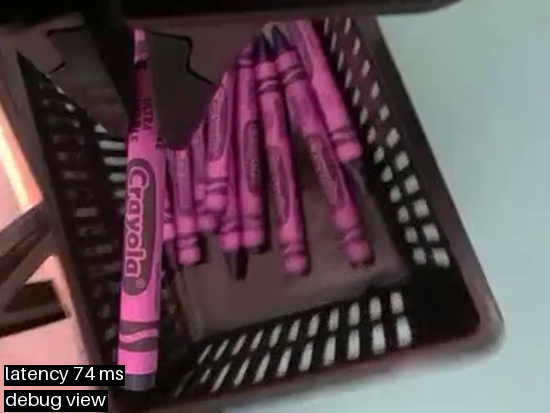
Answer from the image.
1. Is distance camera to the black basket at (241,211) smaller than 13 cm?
No
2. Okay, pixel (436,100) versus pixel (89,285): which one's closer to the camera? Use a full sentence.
For pixel (436,100) versus pixel (89,285), closer to the camera is pixel (89,285).
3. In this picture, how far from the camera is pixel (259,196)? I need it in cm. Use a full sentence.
The image puts pixel (259,196) at a depth of 18.3 cm.
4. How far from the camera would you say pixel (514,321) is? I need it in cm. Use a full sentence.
From the lens, pixel (514,321) is about 16.9 cm away.
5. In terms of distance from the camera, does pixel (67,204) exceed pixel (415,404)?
No
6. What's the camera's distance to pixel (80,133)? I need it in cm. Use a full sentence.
In camera coordinates, pixel (80,133) has a depth of 16.8 cm.
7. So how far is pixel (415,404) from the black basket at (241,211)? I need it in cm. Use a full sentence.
Measured point to point, pixel (415,404) and the black basket at (241,211) are 8.8 cm apart.
